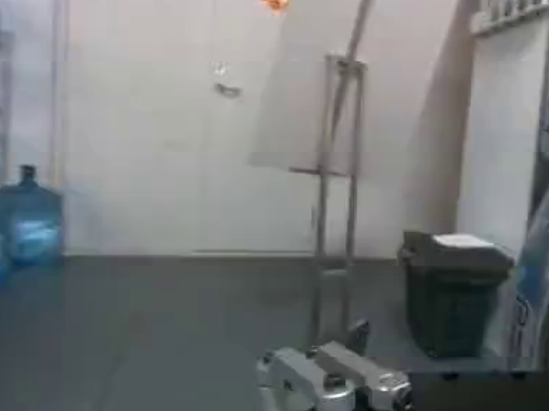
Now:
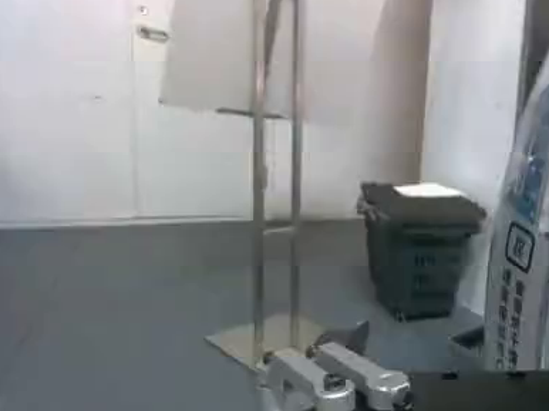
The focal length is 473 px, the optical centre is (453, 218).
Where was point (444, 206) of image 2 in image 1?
[477, 256]
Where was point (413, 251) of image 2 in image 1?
[447, 294]
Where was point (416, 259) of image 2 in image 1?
[450, 302]
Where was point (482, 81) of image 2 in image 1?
[516, 144]
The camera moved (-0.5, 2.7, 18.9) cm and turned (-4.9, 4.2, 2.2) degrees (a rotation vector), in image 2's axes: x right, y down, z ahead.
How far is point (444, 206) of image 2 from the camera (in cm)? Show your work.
Same point in image 1: (477, 256)
Lens distortion: small
Without the rotation = (477, 256) rotated by (4.9, -4.2, -2.2) degrees = (443, 215)
Parallax in y = 215 - 206 = 9 px, too small to triangulate
Depth ≈ 164.0 cm
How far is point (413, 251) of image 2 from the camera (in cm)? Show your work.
Same point in image 1: (447, 294)
Lens distortion: small
Without the rotation = (447, 294) rotated by (4.9, -4.2, -2.2) degrees = (415, 254)
Parallax in y = 254 - 251 = 3 px, too small to triangulate
Depth ≈ 166.8 cm
